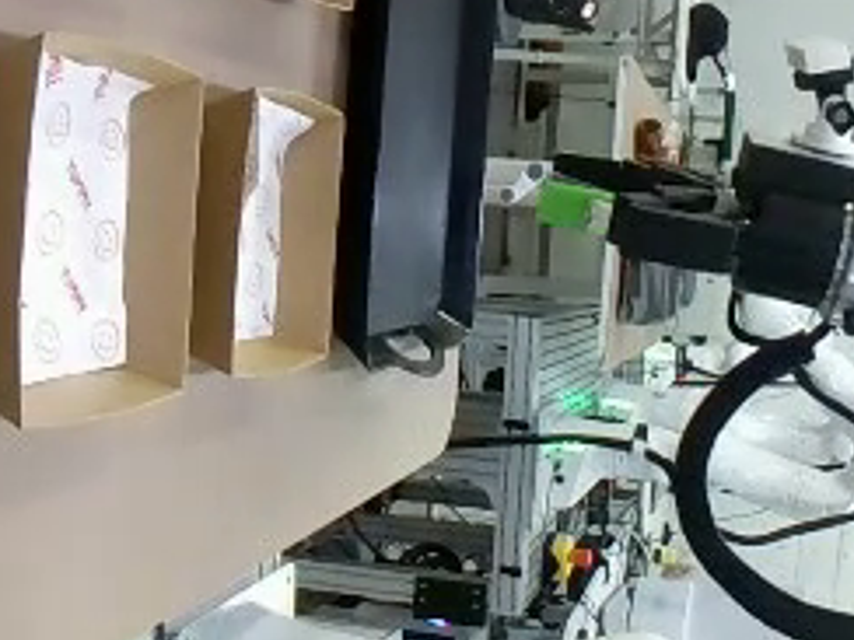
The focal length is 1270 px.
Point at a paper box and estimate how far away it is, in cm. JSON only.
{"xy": [82, 173], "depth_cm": 50.8}
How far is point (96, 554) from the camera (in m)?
0.544
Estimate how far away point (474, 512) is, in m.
2.628
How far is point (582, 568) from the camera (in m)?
2.761
